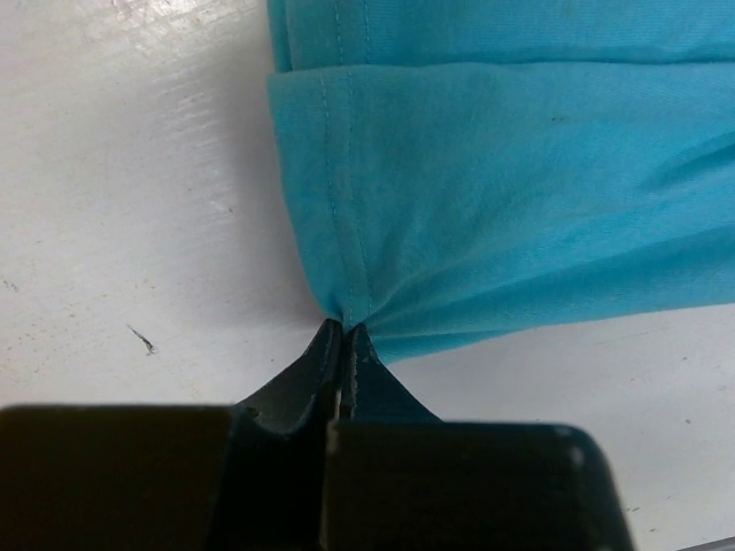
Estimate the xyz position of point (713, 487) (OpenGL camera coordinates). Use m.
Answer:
(0.202, -0.121, -0.259)

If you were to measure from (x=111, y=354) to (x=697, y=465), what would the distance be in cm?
29.1

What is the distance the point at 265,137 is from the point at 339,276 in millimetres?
45

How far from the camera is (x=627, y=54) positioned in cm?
11.1

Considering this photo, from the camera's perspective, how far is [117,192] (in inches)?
4.61

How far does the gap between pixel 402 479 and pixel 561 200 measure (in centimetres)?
11.6

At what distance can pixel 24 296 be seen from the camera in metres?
0.132

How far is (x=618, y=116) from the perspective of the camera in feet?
0.387

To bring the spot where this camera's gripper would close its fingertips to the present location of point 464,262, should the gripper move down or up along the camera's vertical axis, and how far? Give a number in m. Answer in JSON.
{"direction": "up", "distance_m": 0.023}

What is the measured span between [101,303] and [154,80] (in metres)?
0.071

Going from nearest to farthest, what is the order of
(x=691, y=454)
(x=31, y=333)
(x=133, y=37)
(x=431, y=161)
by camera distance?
(x=133, y=37)
(x=431, y=161)
(x=31, y=333)
(x=691, y=454)

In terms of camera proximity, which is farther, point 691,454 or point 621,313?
point 691,454

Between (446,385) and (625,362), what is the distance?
2.95 inches

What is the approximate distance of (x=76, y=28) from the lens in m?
0.095

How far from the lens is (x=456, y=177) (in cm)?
12.2

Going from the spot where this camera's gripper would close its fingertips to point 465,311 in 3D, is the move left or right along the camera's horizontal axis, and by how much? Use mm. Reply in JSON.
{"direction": "right", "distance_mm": 39}

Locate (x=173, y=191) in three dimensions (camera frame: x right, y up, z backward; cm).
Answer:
(-5.1, 2.3, -11.9)

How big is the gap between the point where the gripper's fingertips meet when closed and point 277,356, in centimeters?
2.8

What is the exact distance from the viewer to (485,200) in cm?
12.6

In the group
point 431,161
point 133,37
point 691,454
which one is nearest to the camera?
point 133,37

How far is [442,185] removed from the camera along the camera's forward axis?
0.405 feet

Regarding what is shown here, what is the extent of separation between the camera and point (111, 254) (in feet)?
0.418

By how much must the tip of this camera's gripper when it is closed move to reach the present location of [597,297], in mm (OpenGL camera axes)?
(84, 11, -1)

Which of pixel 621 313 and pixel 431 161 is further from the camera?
pixel 621 313

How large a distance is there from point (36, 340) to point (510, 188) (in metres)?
0.153

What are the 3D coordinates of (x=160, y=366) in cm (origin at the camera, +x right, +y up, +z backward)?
(-7.1, -3.1, -15.5)

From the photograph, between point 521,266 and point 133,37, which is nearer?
point 133,37
